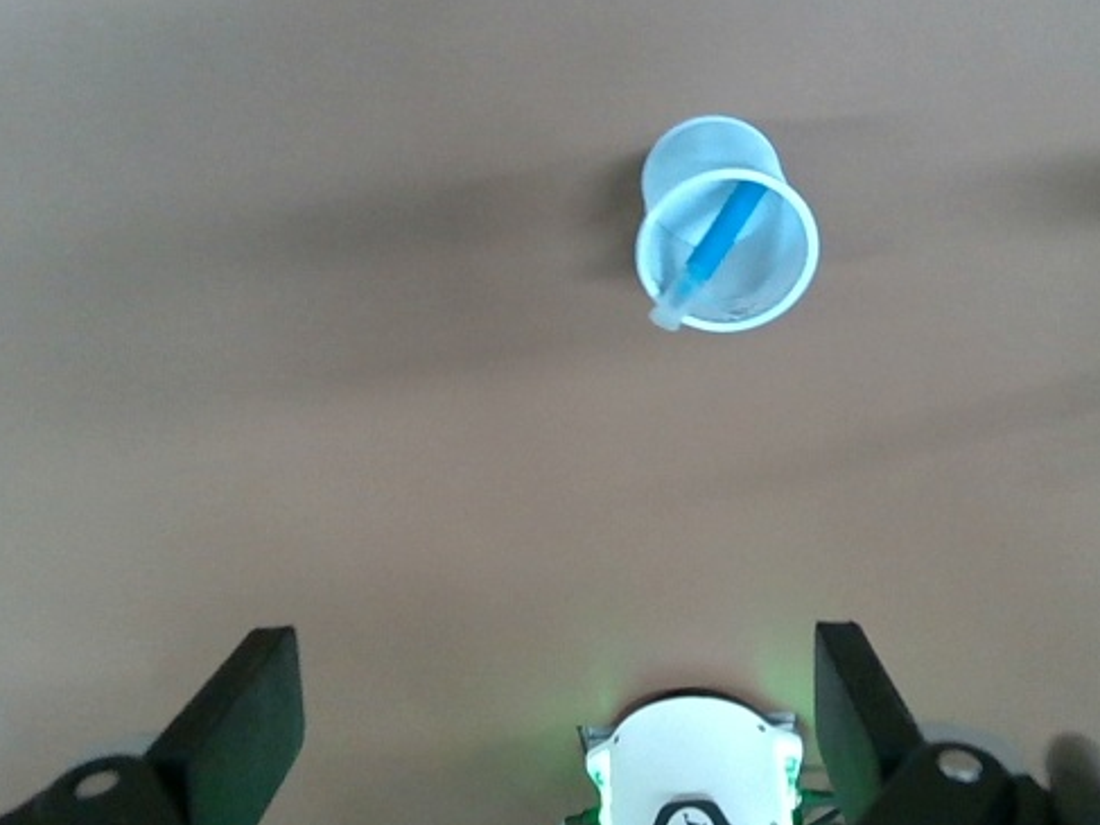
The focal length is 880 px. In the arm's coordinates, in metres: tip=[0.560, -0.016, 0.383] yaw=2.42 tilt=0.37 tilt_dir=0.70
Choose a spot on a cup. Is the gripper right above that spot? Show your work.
Cup: at (791, 227)
Spot straight below the gripper: (627, 115)
Offset right in the image ≈ 0.089 m
Offset up in the image ≈ -0.043 m
Image right, in the arm's axes = (cos(yaw), sin(yaw)) = (cos(2.42), sin(2.42)) = (-0.751, 0.661)
Image up, in the arm's axes = (-sin(yaw), cos(yaw)) = (-0.661, -0.751)
Move = offset right × image right + offset up × image up = 0.089 × (-0.751, 0.661) + (-0.043) × (-0.661, -0.751) = (-0.038, 0.091) m
Goal = tip + move = (0.560, -0.016) + (-0.038, 0.091) = (0.522, 0.075) m
Distance to move = √((-0.038)² + 0.091²) = 0.099 m
Lined up (within 0.02 m)? 0.099 ≥ 0.02, so no
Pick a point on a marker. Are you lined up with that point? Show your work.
Marker: at (723, 236)
Spot straight below the gripper: (627, 115)
Offset right in the image ≈ 0.053 m
Offset up in the image ≈ -0.049 m
Image right, in the arm's axes = (cos(yaw), sin(yaw)) = (cos(2.42), sin(2.42)) = (-0.751, 0.661)
Image up, in the arm's axes = (-sin(yaw), cos(yaw)) = (-0.661, -0.751)
Move = offset right × image right + offset up × image up = 0.053 × (-0.751, 0.661) + (-0.049) × (-0.661, -0.751) = (-0.007, 0.072) m
Goal = tip + move = (0.560, -0.016) + (-0.007, 0.072) = (0.553, 0.056) m
Distance to move = √((-0.007)² + 0.072²) = 0.072 m
Lined up (within 0.02 m)? 0.072 ≥ 0.02, so no
